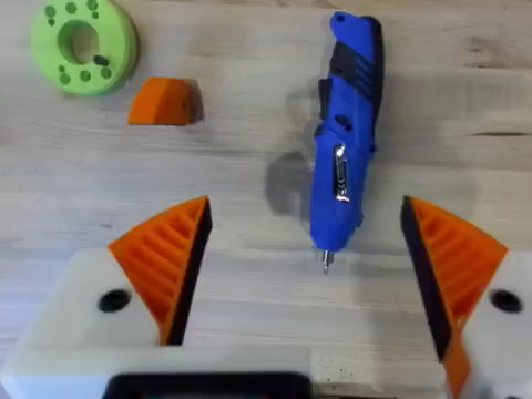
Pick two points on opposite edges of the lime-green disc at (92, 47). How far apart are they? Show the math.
True size ≈ 9.0 cm
Endpoints: (31, 47), (136, 47)
Apparent size = 136 − 31 = 105 px
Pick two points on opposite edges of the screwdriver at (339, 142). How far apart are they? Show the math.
True size ≈ 5.3 cm
Endpoints: (315, 140), (376, 147)
Apparent size = √((376 − 315)² + (147 − 140)²) = 61 px
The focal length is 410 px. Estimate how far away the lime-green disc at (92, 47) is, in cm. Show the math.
Distance from the camera = focal length × true size ÷ apparent size = 410 × 9.0 ÷ 105 = 35.1 cm
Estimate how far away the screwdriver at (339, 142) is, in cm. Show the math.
Distance from the camera = focal length × true size ÷ apparent size = 410 × 5.3 ÷ 61 = 35.6 cm
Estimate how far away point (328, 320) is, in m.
0.412
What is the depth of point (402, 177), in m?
0.384
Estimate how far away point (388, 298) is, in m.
0.406
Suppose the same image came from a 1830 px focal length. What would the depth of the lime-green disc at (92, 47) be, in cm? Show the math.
Distance from the camera = focal length × true size ÷ apparent size = 1830 × 9.0 ÷ 105 = 156.9 cm
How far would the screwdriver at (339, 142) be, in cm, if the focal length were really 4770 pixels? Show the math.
Distance from the camera = focal length × true size ÷ apparent size = 4770 × 5.3 ÷ 61 = 414.4 cm
